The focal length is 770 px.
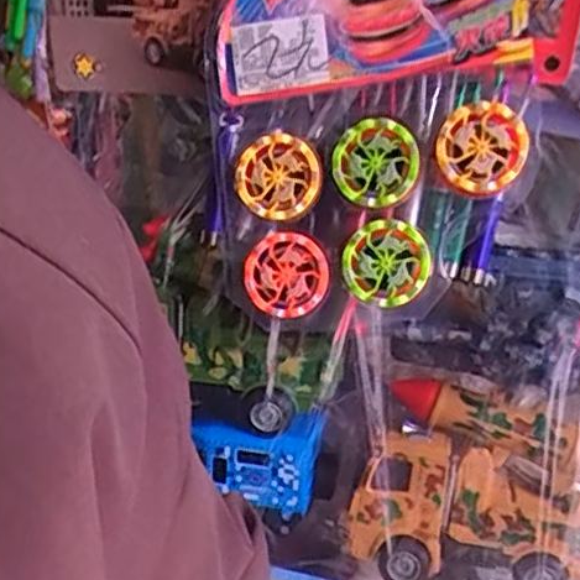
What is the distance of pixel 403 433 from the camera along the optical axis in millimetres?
443

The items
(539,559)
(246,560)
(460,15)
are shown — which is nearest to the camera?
(246,560)

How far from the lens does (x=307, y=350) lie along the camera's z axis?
0.44 metres

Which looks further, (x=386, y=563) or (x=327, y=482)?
(x=327, y=482)

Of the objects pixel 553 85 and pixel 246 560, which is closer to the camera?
pixel 246 560

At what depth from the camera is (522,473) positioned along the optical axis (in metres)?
0.43

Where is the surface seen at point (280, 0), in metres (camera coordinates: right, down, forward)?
(-0.005, -0.140, 0.385)

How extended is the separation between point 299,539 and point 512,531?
150 mm

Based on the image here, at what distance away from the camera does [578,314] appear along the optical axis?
386 mm

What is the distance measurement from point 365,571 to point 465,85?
28.0cm

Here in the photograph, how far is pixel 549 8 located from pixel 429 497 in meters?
0.26

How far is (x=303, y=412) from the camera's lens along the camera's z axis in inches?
17.17

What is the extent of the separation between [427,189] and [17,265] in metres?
0.26

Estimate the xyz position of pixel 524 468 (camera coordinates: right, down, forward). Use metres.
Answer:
(0.135, 0.102, 0.433)

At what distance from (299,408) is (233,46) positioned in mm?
197

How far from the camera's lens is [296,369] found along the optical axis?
1.425 feet

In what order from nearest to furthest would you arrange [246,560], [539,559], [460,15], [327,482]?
1. [246,560]
2. [460,15]
3. [539,559]
4. [327,482]

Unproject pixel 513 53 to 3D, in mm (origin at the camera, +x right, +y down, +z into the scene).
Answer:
(105, -109, 369)

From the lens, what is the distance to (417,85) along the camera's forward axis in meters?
0.39

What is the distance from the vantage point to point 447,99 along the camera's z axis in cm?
39.0

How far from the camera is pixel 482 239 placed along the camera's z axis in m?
0.40

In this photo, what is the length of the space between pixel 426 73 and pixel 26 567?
298 mm

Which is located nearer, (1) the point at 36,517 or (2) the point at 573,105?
(1) the point at 36,517
